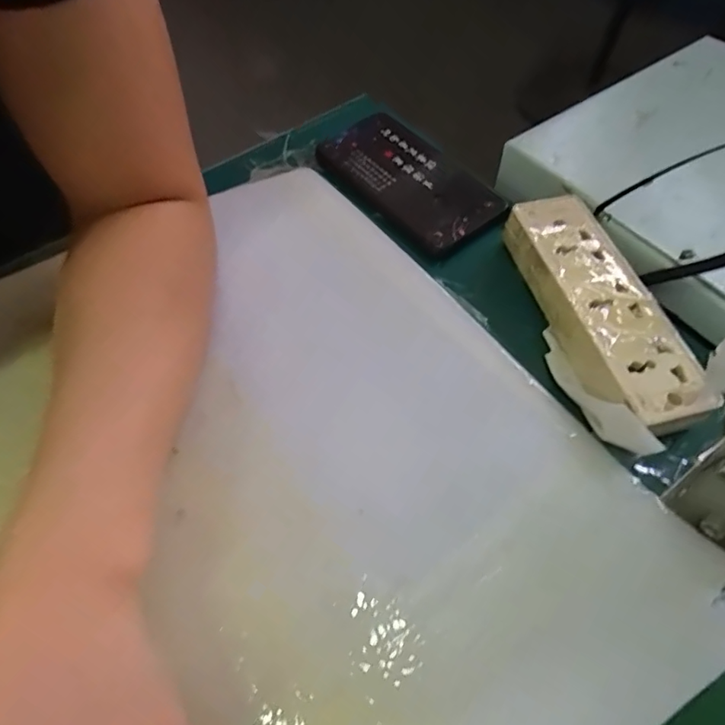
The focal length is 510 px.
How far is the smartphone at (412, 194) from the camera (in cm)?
39.5
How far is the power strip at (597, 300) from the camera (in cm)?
31.3
